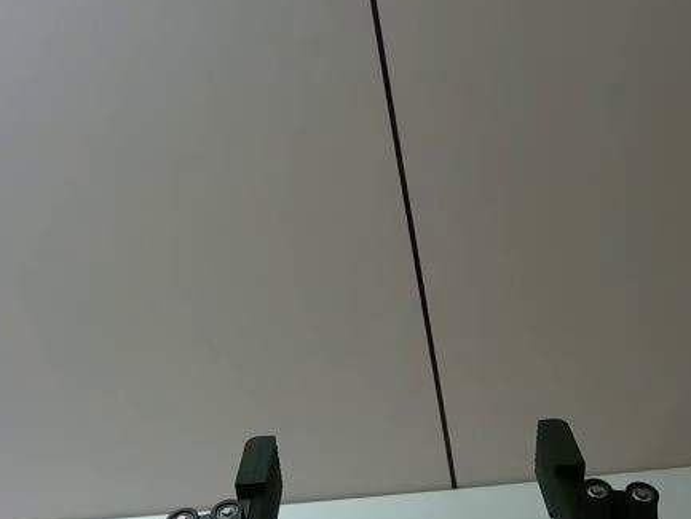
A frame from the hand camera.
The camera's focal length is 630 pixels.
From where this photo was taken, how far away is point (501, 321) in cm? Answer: Maybe 50.1 centimetres.
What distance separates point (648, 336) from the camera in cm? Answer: The camera is 48.4 centimetres from point (648, 336).
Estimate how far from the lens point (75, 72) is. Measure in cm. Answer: 50.0 centimetres, roughly.
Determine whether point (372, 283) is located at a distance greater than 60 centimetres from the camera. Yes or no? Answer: No.
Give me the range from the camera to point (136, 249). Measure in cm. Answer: Point (136, 249) sits about 53.7 centimetres away.
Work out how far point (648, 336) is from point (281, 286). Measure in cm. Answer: approx 29.9 centimetres
